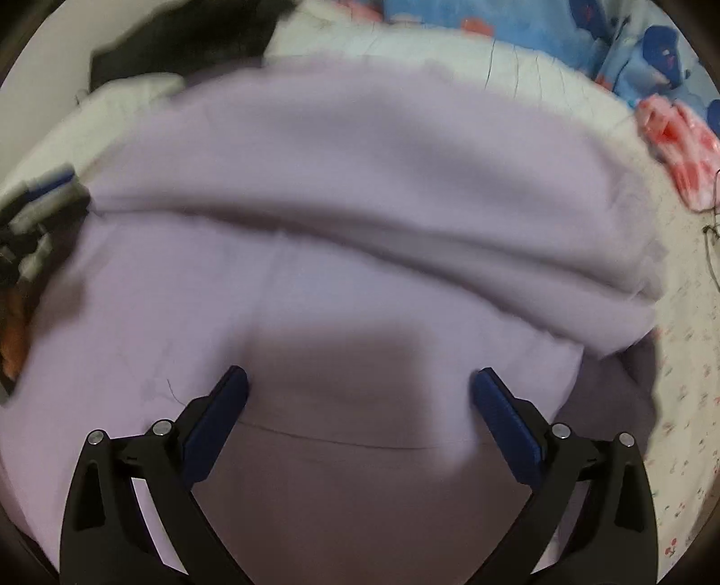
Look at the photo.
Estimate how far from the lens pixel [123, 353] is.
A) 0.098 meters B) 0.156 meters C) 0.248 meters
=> B) 0.156 meters
